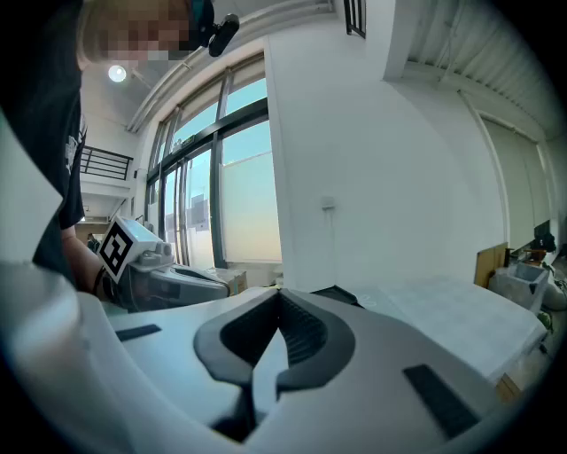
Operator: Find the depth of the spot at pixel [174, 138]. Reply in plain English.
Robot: The spot at pixel [174, 138] is at a depth of 2.10 m.
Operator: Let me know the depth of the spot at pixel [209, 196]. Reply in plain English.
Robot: From the viewpoint of this photo, the spot at pixel [209, 196] is 1.57 m away.
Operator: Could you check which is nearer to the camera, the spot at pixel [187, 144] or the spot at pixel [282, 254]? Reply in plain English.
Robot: For the spot at pixel [187, 144] versus the spot at pixel [282, 254], closer to the camera is the spot at pixel [282, 254].
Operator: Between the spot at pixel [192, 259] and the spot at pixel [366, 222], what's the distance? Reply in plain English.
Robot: The spot at pixel [192, 259] and the spot at pixel [366, 222] are 2.15 m apart.
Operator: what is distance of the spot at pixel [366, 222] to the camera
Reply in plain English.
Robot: Judging by eye, the spot at pixel [366, 222] is 0.80 m from the camera.
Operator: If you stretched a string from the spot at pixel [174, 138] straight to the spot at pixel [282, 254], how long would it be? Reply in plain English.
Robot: distance from the spot at pixel [174, 138] to the spot at pixel [282, 254] is roughly 3.30 m
